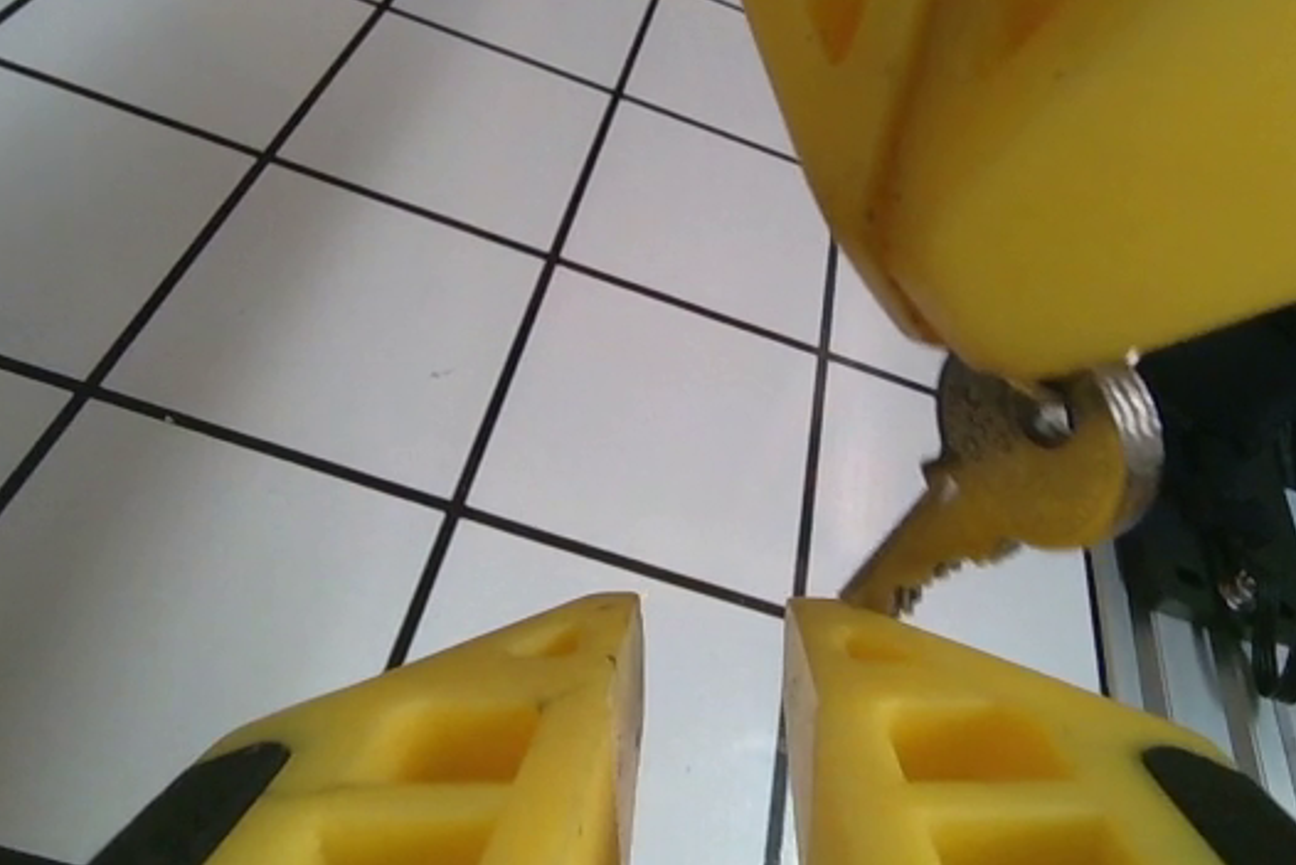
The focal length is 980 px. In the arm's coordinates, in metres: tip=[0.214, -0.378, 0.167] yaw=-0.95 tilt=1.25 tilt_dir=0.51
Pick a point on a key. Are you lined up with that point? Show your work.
Key: at (1058, 469)
Spot straight below the gripper: (714, 643)
Gap right in the picture ~ 0.010 m
Gap up in the picture ~ -0.006 m (measured in the arm's xy plane; from this camera angle, the point appears above the landing spot)
Picture right, in the arm's axes = (cos(yaw), sin(yaw)) = (cos(-0.95), sin(-0.95)) = (0.582, -0.813)
Picture up, in the arm's axes = (-sin(yaw), cos(yaw)) = (0.813, 0.582)
Move = gap right * picture right + gap up * picture up = 0.010 * (0.582, -0.813) + (-0.006) * (0.813, 0.582) = (0.001, -0.012) m
Target = tip + move = (0.214, -0.378) + (0.001, -0.012) = (0.215, -0.390) m
Distance to move = sqrt(0.001**2 + (-0.012)**2) = 0.012 m
Lined up (within 0.02 m)? 0.012 < 0.02, so yes
